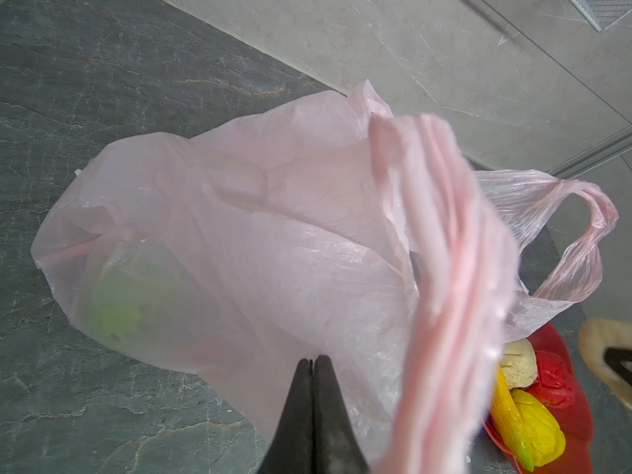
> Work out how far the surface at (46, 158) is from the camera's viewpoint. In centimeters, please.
25.8 centimeters from the camera.
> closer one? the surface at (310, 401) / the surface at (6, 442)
The surface at (310, 401) is nearer the lens.
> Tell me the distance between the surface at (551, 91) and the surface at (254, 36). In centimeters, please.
About 61.8 centimeters.
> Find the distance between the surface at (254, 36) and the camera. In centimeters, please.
I'd estimate 47.1 centimeters.
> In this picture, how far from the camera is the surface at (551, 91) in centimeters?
It's 54.8 centimeters away.
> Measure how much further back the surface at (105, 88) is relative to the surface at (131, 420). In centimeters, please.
I'd say 9.5 centimeters.
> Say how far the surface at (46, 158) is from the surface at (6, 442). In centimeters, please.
Straight line: 22.3 centimeters.
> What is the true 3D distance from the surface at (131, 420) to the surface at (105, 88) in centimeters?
Straight line: 33.9 centimeters.
